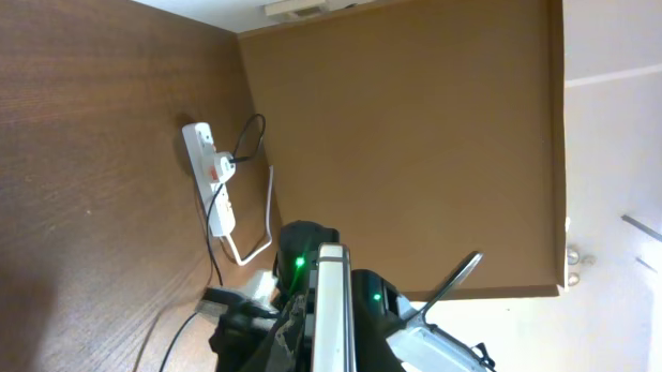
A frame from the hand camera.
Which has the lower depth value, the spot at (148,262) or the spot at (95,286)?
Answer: spot at (95,286)
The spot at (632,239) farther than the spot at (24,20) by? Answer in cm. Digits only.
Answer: 212.3
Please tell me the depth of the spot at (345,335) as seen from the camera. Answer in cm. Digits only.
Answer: 6.8
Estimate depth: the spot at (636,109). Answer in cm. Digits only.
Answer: 221.6
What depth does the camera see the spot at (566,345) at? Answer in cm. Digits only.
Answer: 275.5
